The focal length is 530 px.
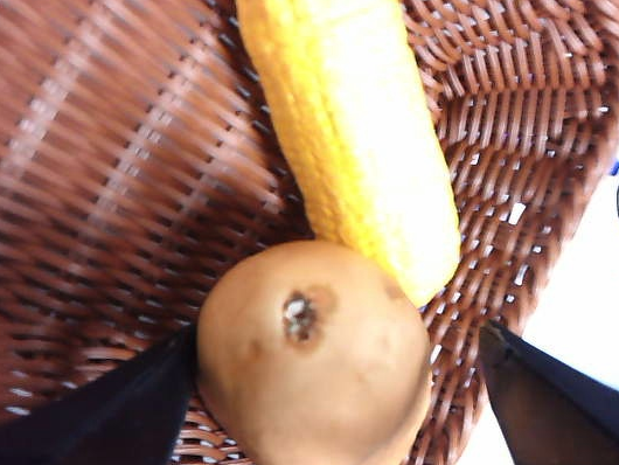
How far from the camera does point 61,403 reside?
9.3 cm

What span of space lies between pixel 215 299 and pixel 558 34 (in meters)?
0.148

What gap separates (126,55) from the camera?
15.5 cm

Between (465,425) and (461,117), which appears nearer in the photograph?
(465,425)

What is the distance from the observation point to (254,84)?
177 millimetres

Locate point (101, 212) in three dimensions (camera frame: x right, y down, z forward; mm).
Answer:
(-62, -6, 162)

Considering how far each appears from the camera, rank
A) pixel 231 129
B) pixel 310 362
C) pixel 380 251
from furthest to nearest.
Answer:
pixel 231 129
pixel 380 251
pixel 310 362

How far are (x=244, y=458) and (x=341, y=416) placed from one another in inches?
3.91

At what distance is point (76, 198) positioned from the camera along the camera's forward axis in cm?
15.8

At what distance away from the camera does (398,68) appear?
14.9 centimetres

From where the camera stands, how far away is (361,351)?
0.372ft

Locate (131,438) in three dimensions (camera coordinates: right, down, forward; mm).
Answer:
(-33, 38, 101)

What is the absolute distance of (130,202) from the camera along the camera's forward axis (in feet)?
0.545

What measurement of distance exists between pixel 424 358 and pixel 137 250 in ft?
0.317

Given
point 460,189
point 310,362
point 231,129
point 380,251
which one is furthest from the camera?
point 460,189

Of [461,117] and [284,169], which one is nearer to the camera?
[284,169]

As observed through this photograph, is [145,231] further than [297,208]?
No

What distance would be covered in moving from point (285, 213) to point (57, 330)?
0.268ft

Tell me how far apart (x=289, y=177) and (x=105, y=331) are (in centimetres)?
7.9

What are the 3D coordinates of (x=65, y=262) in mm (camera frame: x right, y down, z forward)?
(-71, 9, 161)

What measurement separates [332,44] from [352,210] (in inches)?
1.80

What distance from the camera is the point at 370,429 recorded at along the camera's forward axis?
11.3 centimetres

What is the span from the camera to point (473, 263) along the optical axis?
0.199 metres
